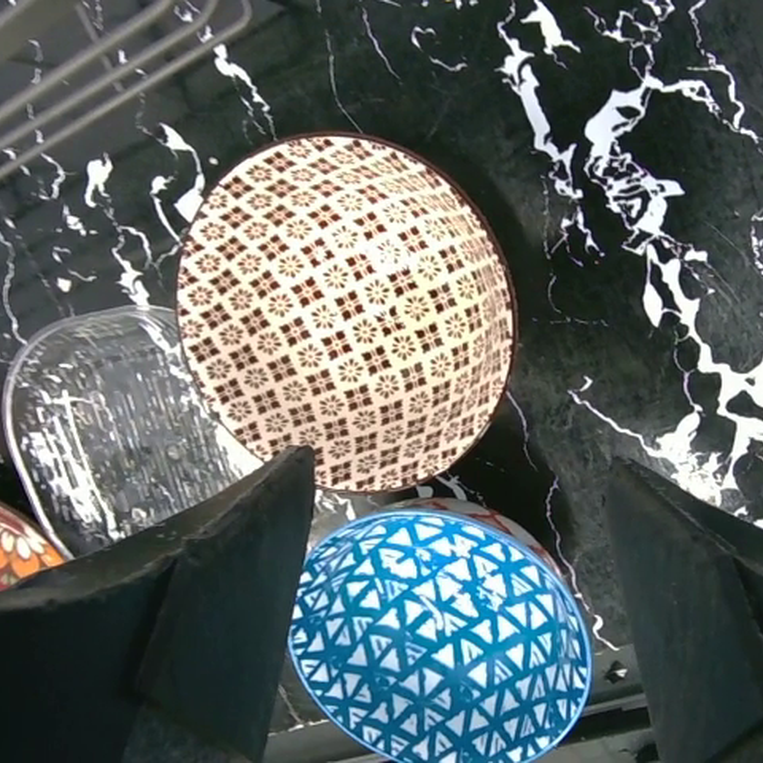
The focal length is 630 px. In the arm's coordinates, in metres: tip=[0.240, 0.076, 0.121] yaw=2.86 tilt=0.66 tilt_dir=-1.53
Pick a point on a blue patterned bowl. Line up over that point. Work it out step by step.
Blue patterned bowl: at (439, 642)
Where the gripper would land: (494, 409)
Gap right in the image ~ -0.025 m
Gap up in the image ~ -0.104 m
Image right, in the arm's axes = (cos(yaw), sin(yaw)) = (cos(2.86), sin(2.86)) = (-0.961, 0.278)
Image up, in the arm's axes = (-sin(yaw), cos(yaw)) = (-0.278, -0.961)
Move = gap right * image right + gap up * image up = -0.025 * (-0.961, 0.278) + (-0.104) * (-0.278, -0.961) = (0.053, 0.093) m
Target = tip + move = (0.240, 0.076) + (0.053, 0.093) = (0.293, 0.169) m
Distance to move = sqrt(0.053**2 + 0.093**2) = 0.107 m
Lined up before moving (within 0.02 m)? 0.107 >= 0.02, so no
